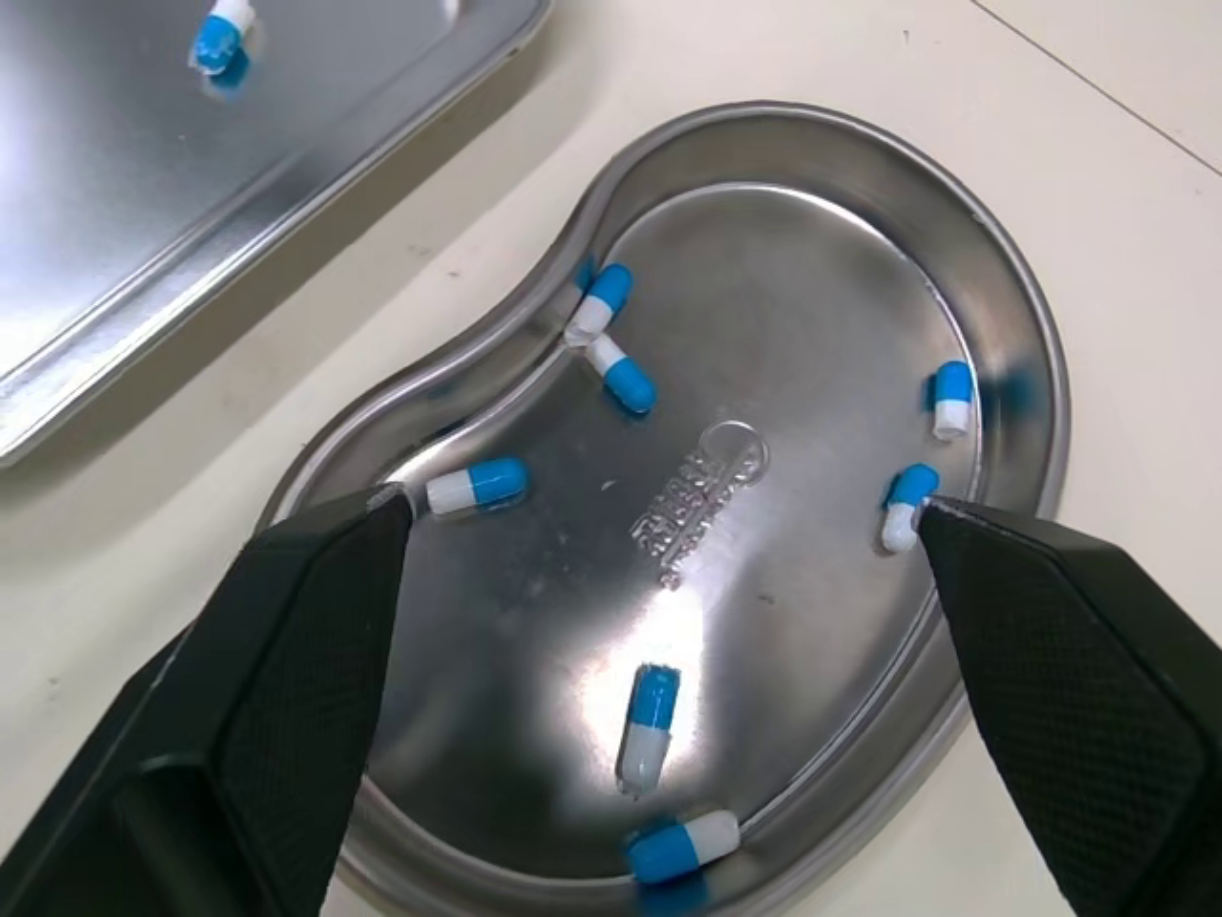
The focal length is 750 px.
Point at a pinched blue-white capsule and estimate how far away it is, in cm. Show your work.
Location: (604, 300)
Opposite edges: (573, 347), (626, 267)
Size in the image = sqrt((626 - 573)^2 + (347 - 267)^2) = 96 px
Real size ≈ 2.2 cm
Distance from the camera = focal length * real size / size in the image = 750 * 2.2 / 96 = 17.2 cm
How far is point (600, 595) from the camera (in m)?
0.155
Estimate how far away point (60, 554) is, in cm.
14.4
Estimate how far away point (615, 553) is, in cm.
15.8
